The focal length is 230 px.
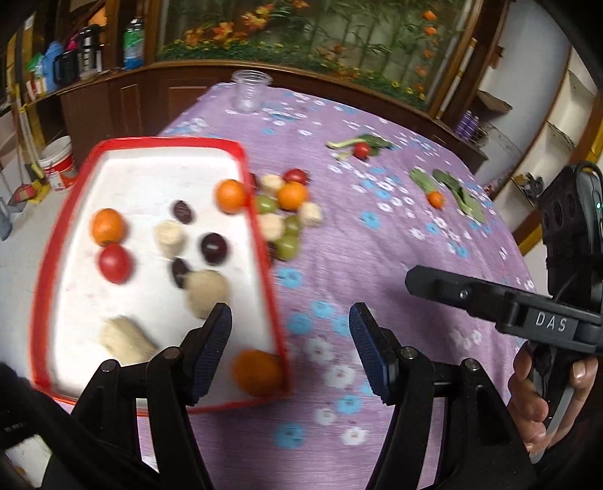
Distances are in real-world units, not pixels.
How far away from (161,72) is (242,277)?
4.419ft

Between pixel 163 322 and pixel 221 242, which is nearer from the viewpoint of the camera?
pixel 163 322

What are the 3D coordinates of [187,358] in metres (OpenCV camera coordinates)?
(-0.037, 0.041, 0.072)

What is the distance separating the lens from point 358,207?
1.008ft

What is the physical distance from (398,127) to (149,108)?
132.2 centimetres

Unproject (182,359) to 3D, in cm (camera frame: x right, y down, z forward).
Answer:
(-3.9, 4.1, 7.1)

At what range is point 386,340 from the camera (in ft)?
0.270

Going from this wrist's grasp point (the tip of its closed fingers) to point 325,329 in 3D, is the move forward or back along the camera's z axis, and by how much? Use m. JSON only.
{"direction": "forward", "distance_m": 0.063}

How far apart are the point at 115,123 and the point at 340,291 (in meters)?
1.476

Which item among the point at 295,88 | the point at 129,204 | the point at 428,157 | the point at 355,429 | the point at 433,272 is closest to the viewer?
the point at 433,272

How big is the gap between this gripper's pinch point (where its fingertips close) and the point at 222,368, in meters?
0.077

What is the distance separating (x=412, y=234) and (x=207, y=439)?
336 millimetres

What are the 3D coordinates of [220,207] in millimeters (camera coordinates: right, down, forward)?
(-72, -41, 230)

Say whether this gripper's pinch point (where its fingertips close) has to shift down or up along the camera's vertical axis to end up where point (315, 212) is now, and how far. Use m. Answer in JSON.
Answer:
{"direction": "up", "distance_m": 0.073}

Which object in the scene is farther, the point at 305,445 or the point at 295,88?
the point at 295,88

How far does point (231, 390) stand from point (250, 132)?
1.276 feet

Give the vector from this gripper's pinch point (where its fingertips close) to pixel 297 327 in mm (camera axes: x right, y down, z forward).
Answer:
(7, 34, 59)

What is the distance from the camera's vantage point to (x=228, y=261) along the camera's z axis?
0.207 metres

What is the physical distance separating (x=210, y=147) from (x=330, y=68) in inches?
46.97

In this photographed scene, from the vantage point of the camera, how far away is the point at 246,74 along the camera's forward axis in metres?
0.378

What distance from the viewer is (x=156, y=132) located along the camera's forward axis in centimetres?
116.1

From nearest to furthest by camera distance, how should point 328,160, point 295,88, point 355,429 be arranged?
point 355,429 → point 328,160 → point 295,88

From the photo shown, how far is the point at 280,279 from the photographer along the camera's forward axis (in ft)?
0.706

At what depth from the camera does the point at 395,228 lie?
0.295m

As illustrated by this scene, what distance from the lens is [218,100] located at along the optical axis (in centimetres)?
42.6

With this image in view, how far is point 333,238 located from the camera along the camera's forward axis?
258 mm
